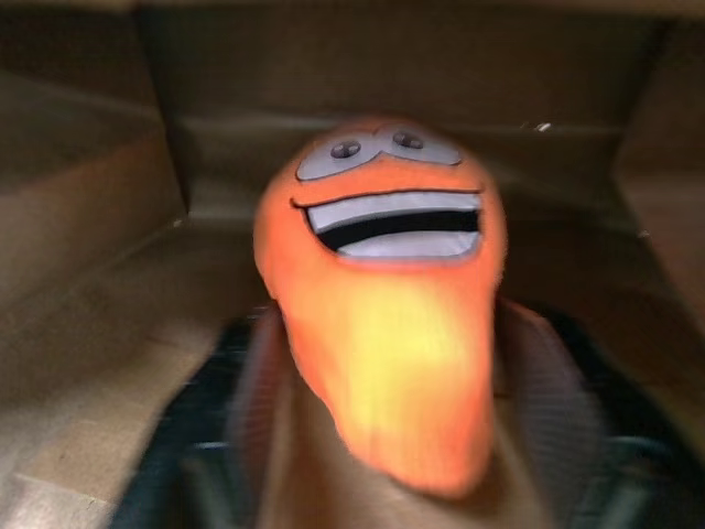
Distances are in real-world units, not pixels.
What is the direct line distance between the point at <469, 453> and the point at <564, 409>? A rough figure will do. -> My estimate is 2 cm.
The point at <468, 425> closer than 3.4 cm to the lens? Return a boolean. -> False
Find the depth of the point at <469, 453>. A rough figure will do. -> It's about 8 cm away.
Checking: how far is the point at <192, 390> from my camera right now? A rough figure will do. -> It's roughly 7 cm from the lens.
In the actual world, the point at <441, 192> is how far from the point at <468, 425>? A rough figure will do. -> About 5 cm, straight-line.
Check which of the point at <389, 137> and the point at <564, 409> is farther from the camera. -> Looks like the point at <389, 137>.
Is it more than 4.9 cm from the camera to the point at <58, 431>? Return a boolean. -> True
